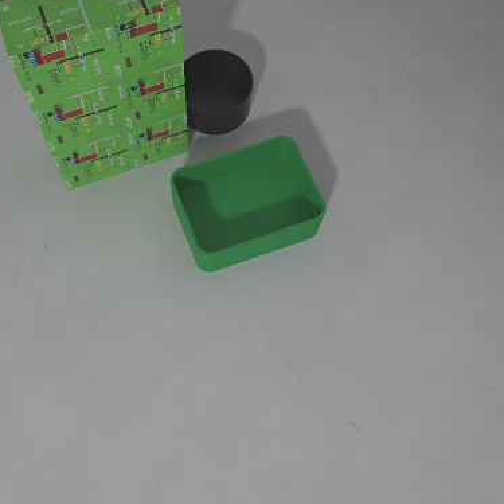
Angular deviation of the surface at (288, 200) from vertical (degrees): 90 deg
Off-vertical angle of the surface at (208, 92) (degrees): 90 deg
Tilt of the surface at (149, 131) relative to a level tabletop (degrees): 90 deg
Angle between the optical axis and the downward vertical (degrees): 22 deg
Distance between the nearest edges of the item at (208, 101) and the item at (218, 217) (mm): 36 mm
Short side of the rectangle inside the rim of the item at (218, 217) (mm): 71 mm
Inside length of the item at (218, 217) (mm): 97 mm
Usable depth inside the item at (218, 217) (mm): 32 mm
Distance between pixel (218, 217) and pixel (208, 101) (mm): 109 mm
